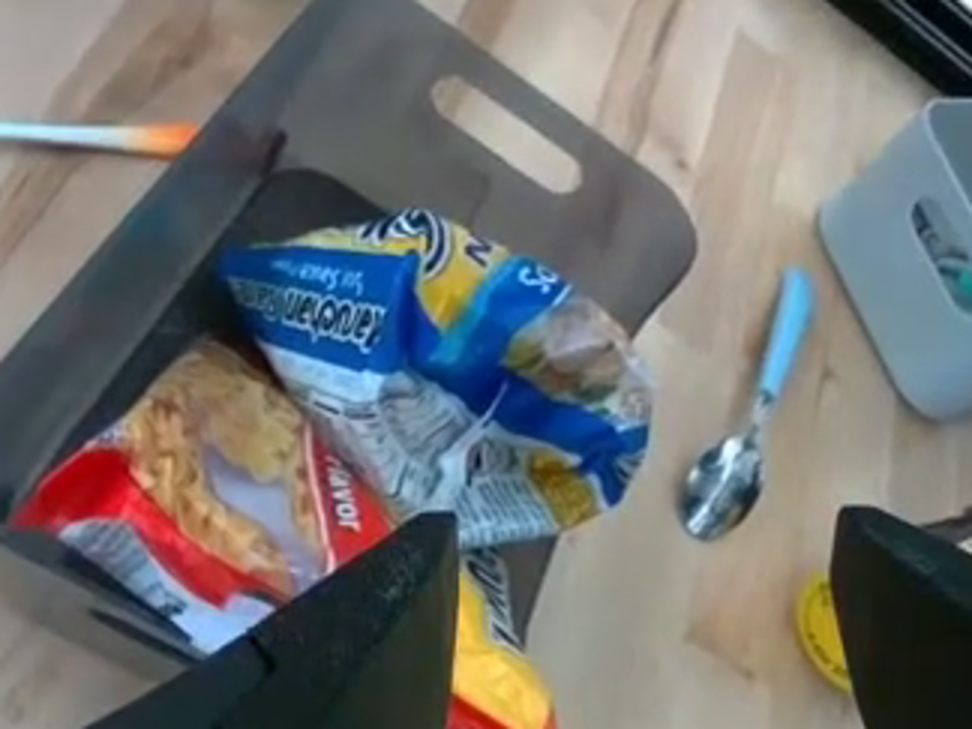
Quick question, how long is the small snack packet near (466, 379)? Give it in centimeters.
close to 9.9 cm

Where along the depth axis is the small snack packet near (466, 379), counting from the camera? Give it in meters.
The camera is 0.225 m from the small snack packet near (466, 379).

